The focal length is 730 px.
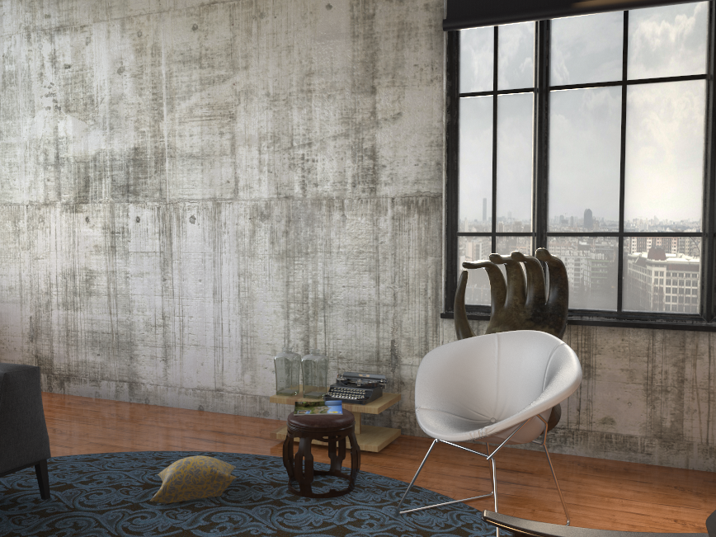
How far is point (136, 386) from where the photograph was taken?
22.1 ft

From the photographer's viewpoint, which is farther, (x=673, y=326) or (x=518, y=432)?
(x=673, y=326)

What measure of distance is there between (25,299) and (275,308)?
9.38 feet

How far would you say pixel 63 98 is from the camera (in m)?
6.91

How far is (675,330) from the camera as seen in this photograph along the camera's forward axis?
4.91 m

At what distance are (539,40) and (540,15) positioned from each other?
24 cm

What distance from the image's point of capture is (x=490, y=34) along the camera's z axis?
540 centimetres

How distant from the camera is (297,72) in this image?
592 cm

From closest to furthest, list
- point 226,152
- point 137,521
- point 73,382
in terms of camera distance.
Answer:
point 137,521 < point 226,152 < point 73,382

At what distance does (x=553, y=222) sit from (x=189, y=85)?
3.31 metres

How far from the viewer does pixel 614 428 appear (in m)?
5.09

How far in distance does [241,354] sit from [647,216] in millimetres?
3414

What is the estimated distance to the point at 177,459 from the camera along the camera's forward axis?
510 centimetres

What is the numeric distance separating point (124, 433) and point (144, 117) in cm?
278

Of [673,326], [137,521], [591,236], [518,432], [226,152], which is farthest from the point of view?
[226,152]

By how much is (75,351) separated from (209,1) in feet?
11.5

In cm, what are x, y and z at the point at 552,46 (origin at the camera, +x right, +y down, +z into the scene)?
(138, -158, 523)

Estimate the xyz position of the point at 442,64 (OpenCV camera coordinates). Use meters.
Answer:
(0.63, -1.51, 5.44)

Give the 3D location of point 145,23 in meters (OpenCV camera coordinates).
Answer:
(-1.89, -2.18, 6.49)

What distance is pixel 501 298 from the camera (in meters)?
4.96

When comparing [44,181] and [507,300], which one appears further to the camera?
[44,181]

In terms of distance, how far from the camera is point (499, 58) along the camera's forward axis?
5382 mm

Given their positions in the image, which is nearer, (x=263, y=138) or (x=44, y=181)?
(x=263, y=138)
